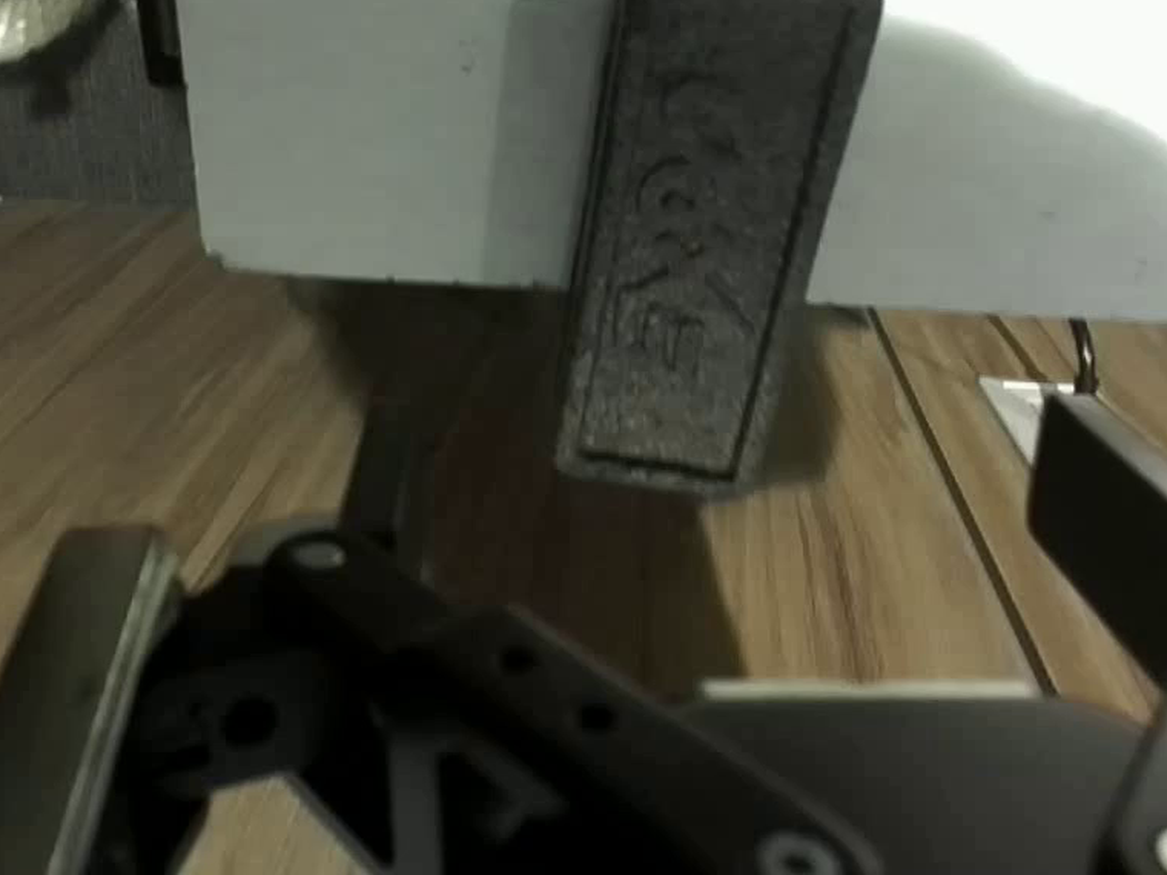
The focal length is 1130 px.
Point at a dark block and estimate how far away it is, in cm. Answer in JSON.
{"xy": [748, 13], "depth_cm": 23.6}
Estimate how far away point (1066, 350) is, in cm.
96.2
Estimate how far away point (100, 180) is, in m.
1.29
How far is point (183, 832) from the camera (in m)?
0.11
